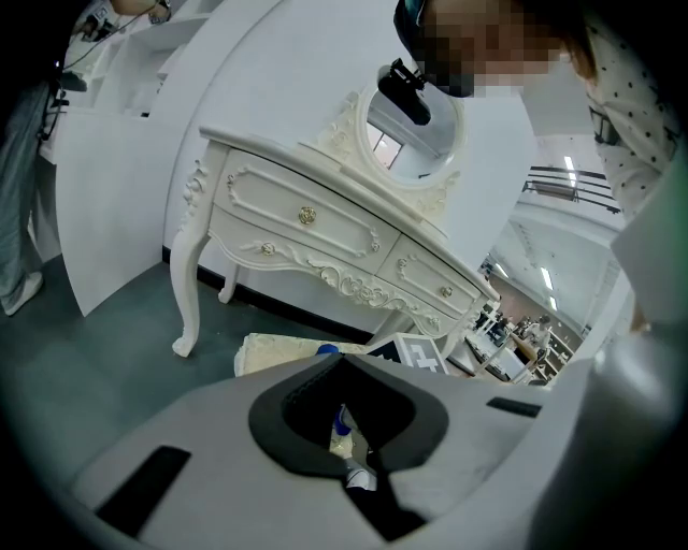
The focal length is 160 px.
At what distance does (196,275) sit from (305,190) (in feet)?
1.287

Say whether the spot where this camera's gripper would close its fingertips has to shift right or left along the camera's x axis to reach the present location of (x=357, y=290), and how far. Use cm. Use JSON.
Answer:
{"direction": "right", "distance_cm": 2.9}

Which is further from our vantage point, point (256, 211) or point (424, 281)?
point (424, 281)

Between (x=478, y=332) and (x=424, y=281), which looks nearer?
(x=424, y=281)

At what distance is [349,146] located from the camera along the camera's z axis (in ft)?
1.801

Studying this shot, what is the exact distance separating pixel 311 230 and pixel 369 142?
1.745ft

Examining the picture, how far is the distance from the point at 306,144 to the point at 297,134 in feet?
0.580

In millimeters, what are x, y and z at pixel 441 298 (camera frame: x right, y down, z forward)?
(281, 62, 420)

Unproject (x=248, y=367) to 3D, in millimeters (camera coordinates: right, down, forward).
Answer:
(-161, 159, 237)

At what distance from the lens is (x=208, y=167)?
0.766 feet

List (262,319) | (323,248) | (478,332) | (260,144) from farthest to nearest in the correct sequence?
(478,332), (262,319), (323,248), (260,144)

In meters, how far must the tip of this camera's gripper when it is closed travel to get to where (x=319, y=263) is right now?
0.263

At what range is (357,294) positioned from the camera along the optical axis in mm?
402

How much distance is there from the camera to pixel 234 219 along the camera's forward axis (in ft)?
0.917

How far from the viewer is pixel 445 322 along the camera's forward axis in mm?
458

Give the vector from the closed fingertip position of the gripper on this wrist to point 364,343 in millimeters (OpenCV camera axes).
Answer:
(152, 420, 985)

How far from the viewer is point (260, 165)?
23.5cm

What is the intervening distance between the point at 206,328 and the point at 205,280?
0.316 meters

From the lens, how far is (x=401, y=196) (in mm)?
654

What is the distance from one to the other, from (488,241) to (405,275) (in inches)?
36.54

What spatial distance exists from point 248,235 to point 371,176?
1.799ft

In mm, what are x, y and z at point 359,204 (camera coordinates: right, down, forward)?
(34, -142, 306)

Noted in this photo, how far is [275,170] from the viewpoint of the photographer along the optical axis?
243 mm

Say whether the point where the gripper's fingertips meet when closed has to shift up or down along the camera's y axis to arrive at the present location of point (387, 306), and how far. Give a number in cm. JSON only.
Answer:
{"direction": "down", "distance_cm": 3.0}

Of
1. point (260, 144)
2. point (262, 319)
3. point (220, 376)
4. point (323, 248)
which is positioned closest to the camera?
point (260, 144)

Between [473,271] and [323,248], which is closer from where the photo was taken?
[323,248]

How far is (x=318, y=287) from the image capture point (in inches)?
34.74
